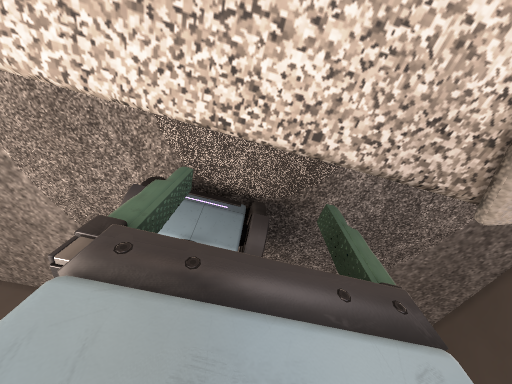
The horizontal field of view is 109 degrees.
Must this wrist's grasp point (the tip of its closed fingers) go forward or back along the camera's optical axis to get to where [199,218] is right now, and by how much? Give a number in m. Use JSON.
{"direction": "forward", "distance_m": 0.542}

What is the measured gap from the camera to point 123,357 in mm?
34

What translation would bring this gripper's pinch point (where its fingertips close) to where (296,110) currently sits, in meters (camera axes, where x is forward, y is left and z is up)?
(-0.049, -0.021, 0.050)

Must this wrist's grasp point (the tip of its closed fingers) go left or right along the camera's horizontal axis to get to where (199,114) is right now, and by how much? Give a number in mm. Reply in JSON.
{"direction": "left", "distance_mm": 35}

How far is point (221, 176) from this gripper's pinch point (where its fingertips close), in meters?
0.779

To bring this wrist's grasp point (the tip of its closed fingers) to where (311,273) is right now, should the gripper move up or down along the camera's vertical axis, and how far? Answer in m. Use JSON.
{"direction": "down", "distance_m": 0.025}

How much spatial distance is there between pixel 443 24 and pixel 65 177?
1.370 meters

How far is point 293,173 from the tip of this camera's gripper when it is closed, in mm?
762

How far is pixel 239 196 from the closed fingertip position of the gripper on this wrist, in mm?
809

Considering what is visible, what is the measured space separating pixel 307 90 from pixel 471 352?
6.824 ft

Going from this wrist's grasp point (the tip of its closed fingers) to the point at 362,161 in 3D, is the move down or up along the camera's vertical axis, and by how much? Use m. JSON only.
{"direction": "up", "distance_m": 0.023}

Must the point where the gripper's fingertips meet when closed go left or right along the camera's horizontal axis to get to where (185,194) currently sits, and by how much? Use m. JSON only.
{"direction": "left", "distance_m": 0.055}

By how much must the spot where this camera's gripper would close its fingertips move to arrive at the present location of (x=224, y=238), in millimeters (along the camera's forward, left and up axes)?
(513, 117, -166)

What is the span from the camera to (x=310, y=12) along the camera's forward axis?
0.276ft

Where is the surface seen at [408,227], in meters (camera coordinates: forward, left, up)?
(1.010, -0.844, -0.197)

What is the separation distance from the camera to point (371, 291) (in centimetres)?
6.5

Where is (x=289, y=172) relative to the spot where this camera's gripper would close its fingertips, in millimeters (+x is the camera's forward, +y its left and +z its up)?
(733, -160, 99)

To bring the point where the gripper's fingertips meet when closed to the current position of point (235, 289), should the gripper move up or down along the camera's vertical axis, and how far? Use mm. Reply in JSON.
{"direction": "down", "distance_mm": 24}

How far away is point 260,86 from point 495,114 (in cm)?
13.1

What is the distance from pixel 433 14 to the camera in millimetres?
83
